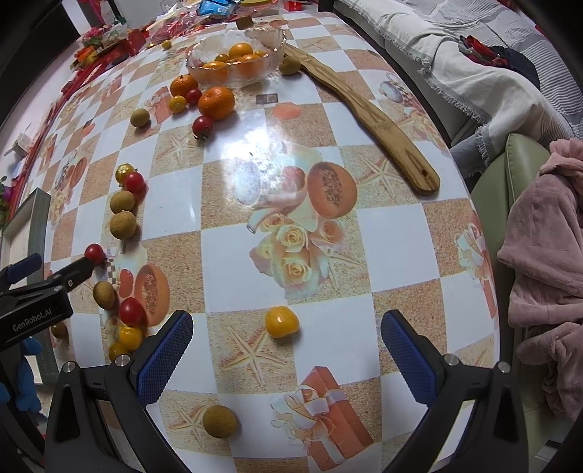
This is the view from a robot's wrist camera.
the spot at <437, 307> depth estimate:
15 centimetres
straight-line distance the spot at <402, 183> to the spot at <247, 148>:
15 centimetres
far object the spot at <306, 331> vs the spot at <359, 151>:
the spot at <359, 151>
est. distance the spot at <359, 151> to the spot at <306, 331>:
16 centimetres
the spot at <407, 369> depth estimate:
8 centimetres
the spot at <402, 183> range from camera:
18 centimetres
